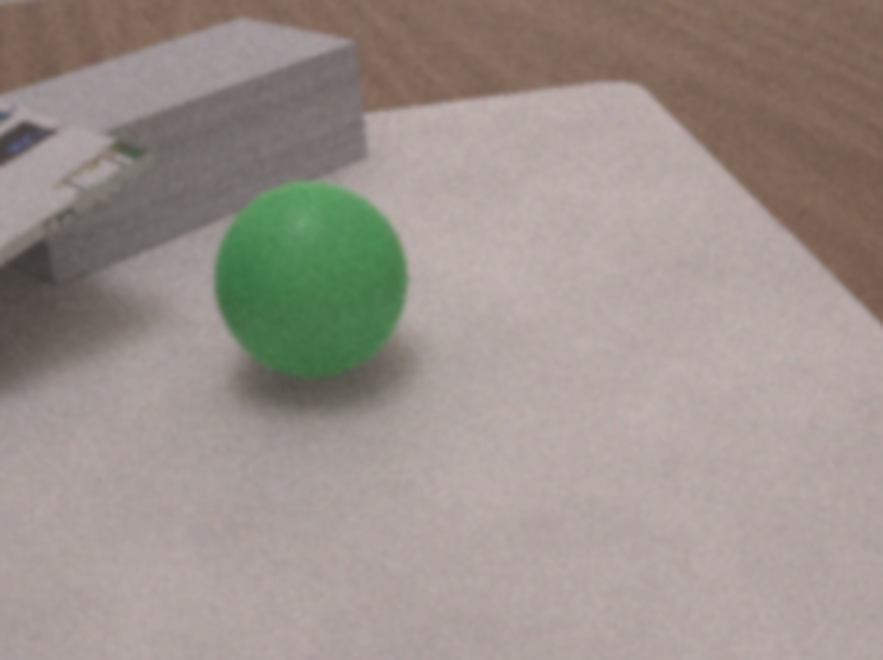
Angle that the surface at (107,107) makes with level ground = 0 deg
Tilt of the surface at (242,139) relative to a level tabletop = 90 deg
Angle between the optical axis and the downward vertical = 62 deg
